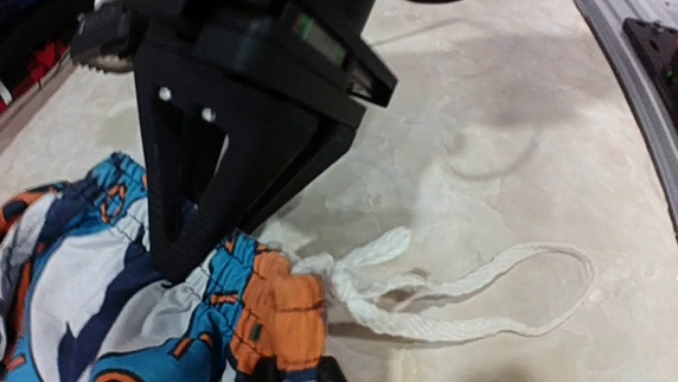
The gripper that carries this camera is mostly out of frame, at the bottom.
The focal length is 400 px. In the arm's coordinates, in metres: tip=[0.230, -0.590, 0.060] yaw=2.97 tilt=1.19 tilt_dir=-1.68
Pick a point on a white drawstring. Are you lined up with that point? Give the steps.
White drawstring: pixel (341, 275)
Going straight down, the gripper lands at: (297, 375)
Offset right in the image ≈ 0.013 m
Offset up in the image ≈ 0.028 m
Image right, in the arm's axes = (cos(yaw), sin(yaw)) = (cos(2.97), sin(2.97)) = (-0.985, 0.171)
Image up, in the arm's axes = (-sin(yaw), cos(yaw)) = (-0.171, -0.985)
Move = offset right * image right + offset up * image up = 0.013 * (-0.985, 0.171) + 0.028 * (-0.171, -0.985) = (-0.018, -0.025) m
Target = tip + move = (0.230, -0.590) + (-0.018, -0.025) = (0.212, -0.615) m
Distance to move = sqrt((-0.018)^2 + (-0.025)^2) = 0.031 m
Lined up (within 0.02 m)? 0.031 >= 0.02, so no
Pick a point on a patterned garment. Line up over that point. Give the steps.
Patterned garment: pixel (68, 350)
Going straight down, the gripper lands at: (297, 375)
Offset right in the image ≈ -0.085 m
Offset up in the image ≈ 0.008 m
Image right, in the arm's axes = (cos(yaw), sin(yaw)) = (cos(2.97), sin(2.97)) = (-0.985, 0.171)
Image up, in the arm's axes = (-sin(yaw), cos(yaw)) = (-0.171, -0.985)
Move = offset right * image right + offset up * image up = -0.085 * (-0.985, 0.171) + 0.008 * (-0.171, -0.985) = (0.082, -0.022) m
Target = tip + move = (0.230, -0.590) + (0.082, -0.022) = (0.312, -0.612) m
Distance to move = sqrt(0.082^2 + (-0.022)^2) = 0.085 m
Already lined up (within 0.02 m)? 0.085 >= 0.02, so no
